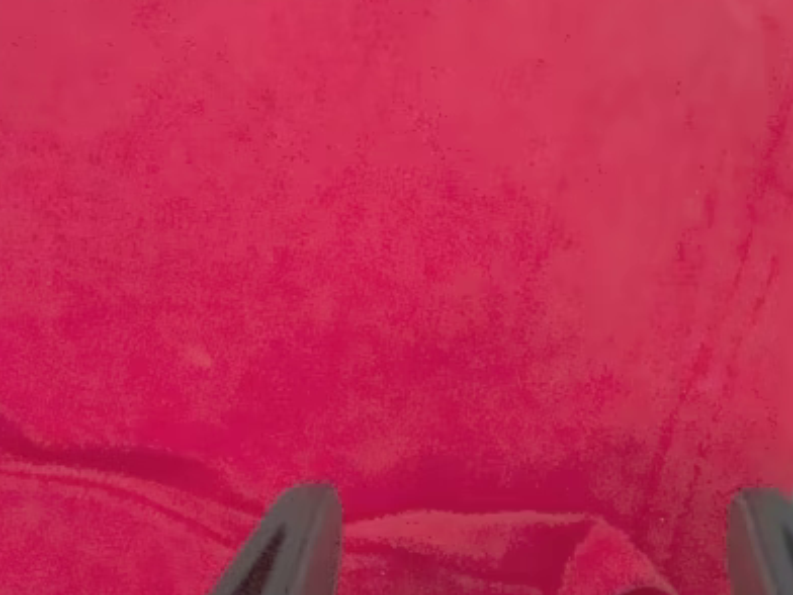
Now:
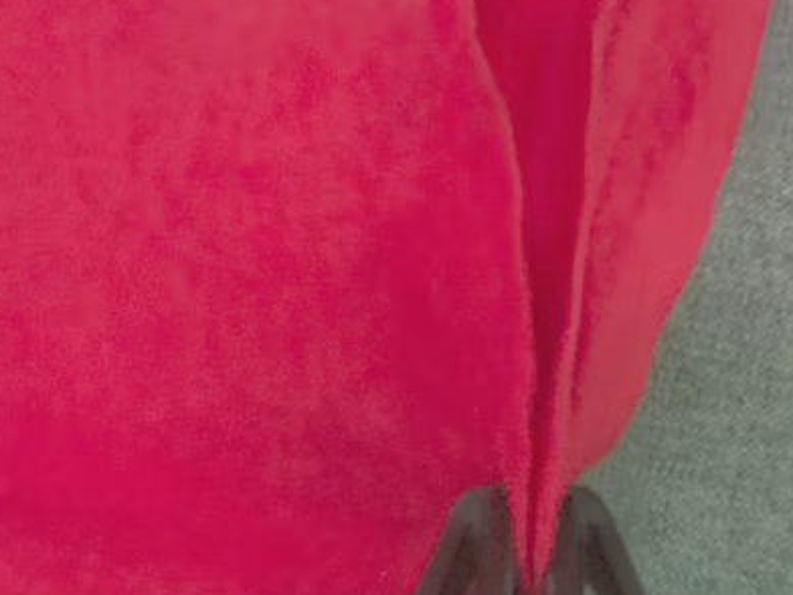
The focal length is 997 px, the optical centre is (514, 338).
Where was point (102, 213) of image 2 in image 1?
out of view
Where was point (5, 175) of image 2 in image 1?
out of view
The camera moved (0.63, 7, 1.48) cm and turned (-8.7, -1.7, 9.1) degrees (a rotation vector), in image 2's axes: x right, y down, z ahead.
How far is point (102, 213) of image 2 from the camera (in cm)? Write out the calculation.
Match in image 1: out of view, so can't triangulate
Depth ≈ 12.5 cm
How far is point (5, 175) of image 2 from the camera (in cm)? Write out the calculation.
Match in image 1: out of view, so can't triangulate
Depth ≈ 12.6 cm
